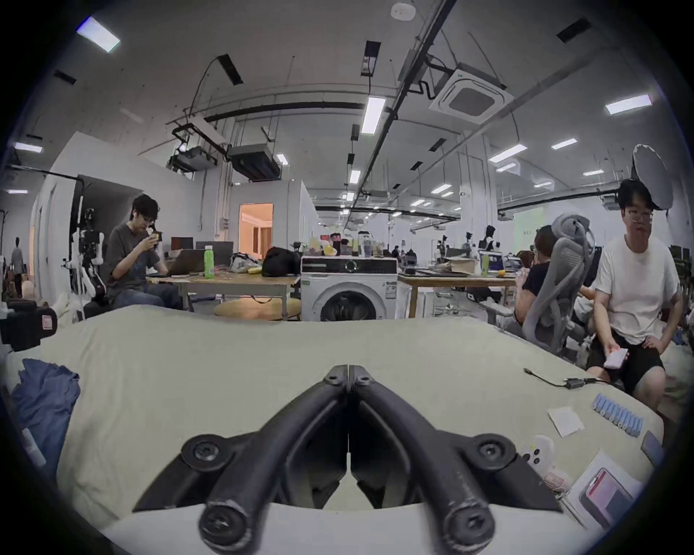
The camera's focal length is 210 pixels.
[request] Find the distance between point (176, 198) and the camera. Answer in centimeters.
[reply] It's roughly 386 cm from the lens.
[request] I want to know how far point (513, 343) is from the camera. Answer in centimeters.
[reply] About 58 cm from the camera.
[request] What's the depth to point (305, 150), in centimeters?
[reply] Depth: 659 cm.
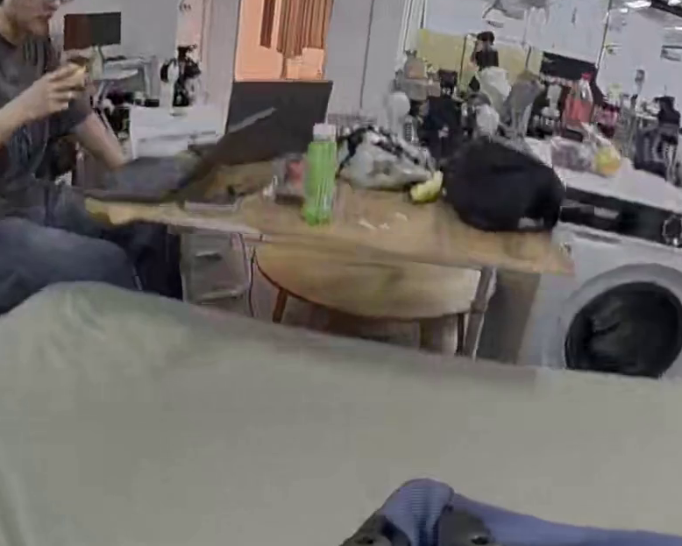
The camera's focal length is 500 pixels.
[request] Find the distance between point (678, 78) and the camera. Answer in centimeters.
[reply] It's roughly 585 cm from the lens.
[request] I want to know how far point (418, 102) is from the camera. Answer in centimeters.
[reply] About 225 cm from the camera.
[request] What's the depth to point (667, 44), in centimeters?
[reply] Depth: 589 cm.
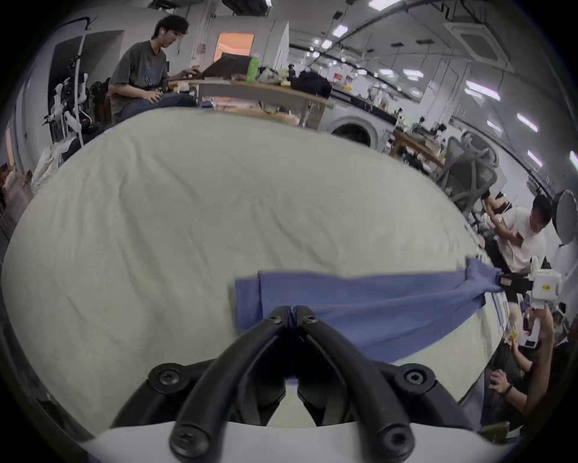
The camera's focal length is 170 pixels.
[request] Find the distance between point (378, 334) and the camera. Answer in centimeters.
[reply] It's roughly 15 cm from the lens.
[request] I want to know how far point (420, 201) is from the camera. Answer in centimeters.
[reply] About 53 cm from the camera.
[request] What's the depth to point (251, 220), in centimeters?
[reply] Depth: 24 cm.
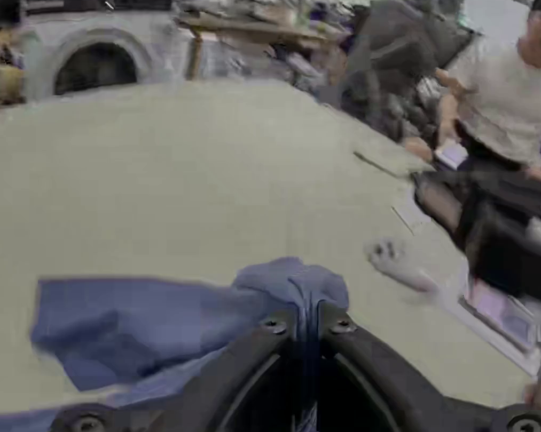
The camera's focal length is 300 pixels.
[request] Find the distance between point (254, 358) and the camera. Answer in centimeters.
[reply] It's roughly 8 cm from the lens.
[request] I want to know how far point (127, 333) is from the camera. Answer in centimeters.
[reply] About 27 cm from the camera.
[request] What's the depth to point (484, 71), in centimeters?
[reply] Depth: 81 cm.
